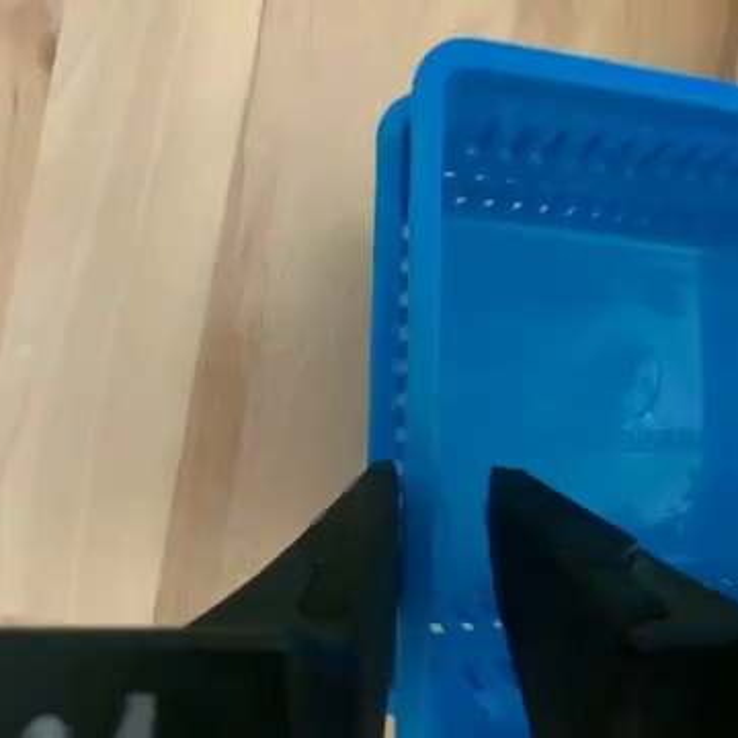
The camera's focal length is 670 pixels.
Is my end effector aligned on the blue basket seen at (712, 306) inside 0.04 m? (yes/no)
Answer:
no
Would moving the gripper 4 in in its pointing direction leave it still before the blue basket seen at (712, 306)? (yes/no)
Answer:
no
